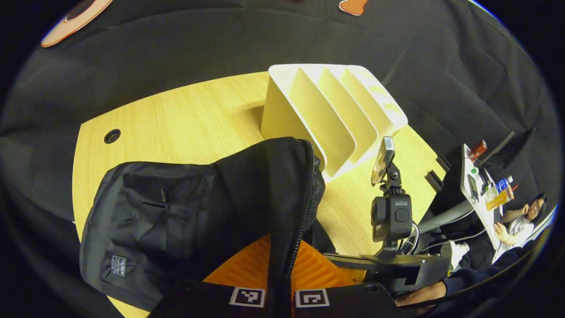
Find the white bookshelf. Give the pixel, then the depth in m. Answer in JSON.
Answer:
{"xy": [326, 113], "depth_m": 0.381}

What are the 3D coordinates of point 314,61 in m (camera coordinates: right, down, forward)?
(0.147, -0.497, 0.735)

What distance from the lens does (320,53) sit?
697 mm

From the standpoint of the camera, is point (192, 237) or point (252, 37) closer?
point (192, 237)

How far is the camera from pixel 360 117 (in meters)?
0.410

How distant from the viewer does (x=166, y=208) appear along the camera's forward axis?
0.270 m

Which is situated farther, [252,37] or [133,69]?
[252,37]

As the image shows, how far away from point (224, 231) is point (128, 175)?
0.721ft

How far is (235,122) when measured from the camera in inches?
19.72

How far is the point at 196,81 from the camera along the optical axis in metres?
0.562

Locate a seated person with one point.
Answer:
[521,214]

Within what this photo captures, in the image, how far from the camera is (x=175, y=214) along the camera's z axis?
0.269 metres

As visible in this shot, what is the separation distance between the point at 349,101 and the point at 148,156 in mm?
507

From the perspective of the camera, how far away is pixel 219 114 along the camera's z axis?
0.508 metres

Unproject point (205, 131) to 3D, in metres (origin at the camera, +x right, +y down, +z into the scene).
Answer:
(-0.199, -0.082, 0.459)

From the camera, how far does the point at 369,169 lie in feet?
1.686

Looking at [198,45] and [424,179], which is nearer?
[198,45]

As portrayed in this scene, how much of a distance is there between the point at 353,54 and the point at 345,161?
2.374ft

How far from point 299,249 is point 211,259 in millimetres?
211

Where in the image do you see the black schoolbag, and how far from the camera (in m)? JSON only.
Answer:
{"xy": [167, 214], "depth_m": 0.265}
